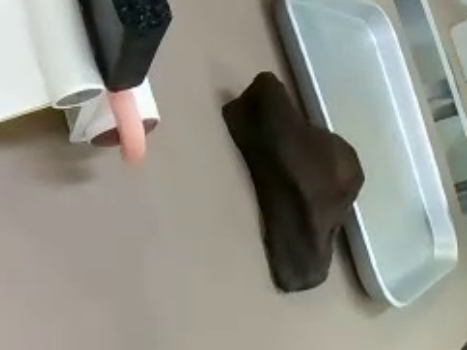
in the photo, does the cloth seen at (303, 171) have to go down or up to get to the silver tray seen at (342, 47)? up
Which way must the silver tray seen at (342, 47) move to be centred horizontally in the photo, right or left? left
